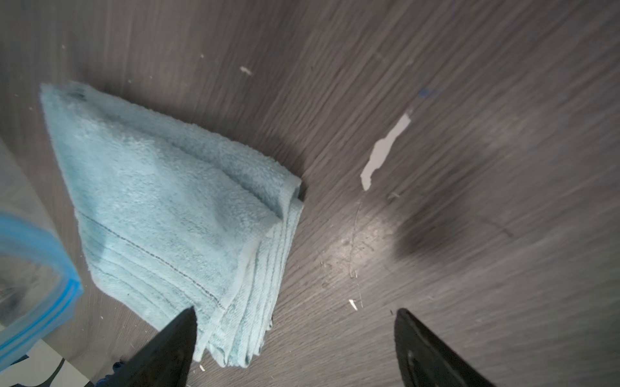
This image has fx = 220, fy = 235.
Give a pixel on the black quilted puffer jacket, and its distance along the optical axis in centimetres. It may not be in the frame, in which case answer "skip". skip
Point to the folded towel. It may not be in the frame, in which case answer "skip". (x=175, y=207)
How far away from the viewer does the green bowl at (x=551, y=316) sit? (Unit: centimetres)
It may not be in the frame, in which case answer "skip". skip
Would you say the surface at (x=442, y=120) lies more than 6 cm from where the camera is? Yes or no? Yes.
